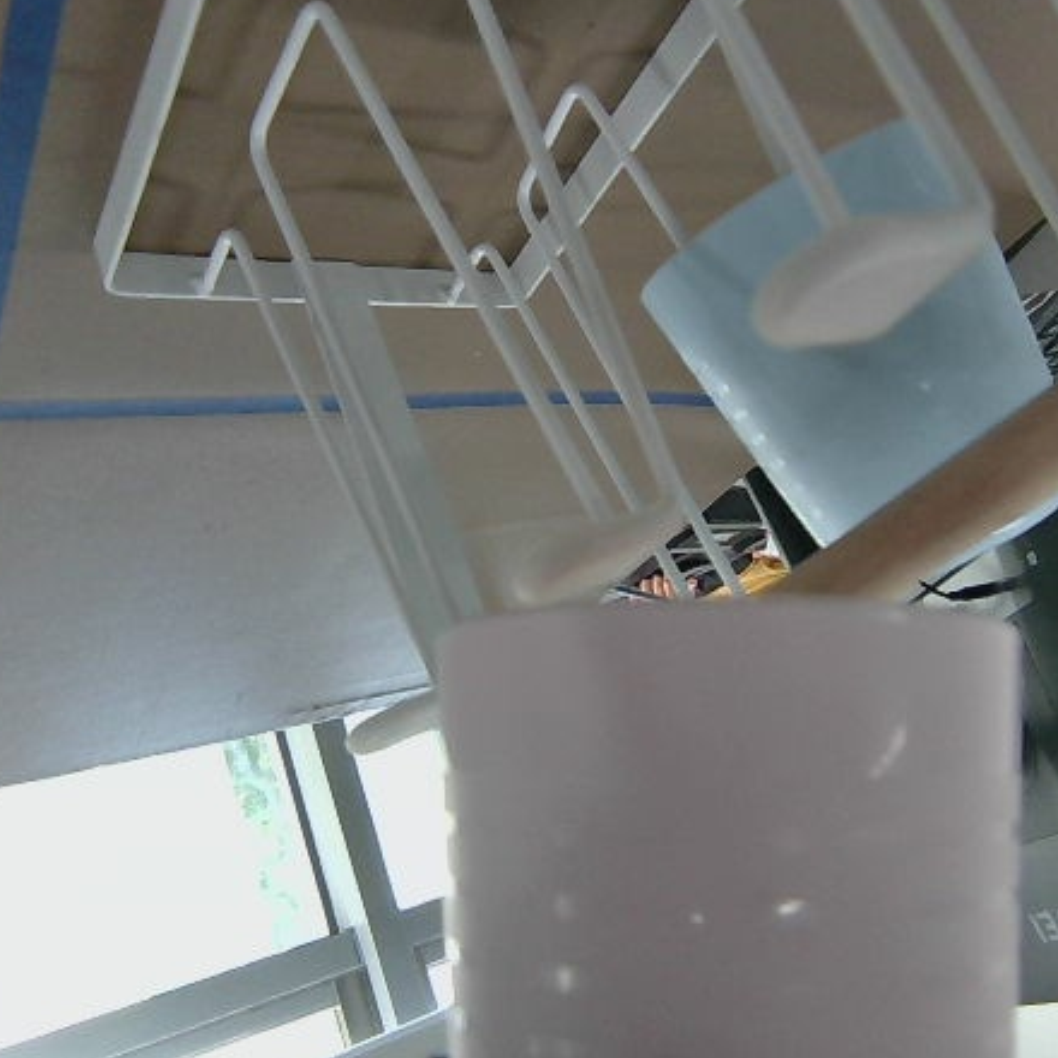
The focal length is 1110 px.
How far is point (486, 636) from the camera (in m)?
0.10
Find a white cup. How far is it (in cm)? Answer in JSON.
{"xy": [739, 813], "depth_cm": 9.1}
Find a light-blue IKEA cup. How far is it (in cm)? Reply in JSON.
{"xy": [850, 421], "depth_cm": 22.5}
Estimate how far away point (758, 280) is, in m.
0.22
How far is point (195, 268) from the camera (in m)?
0.31
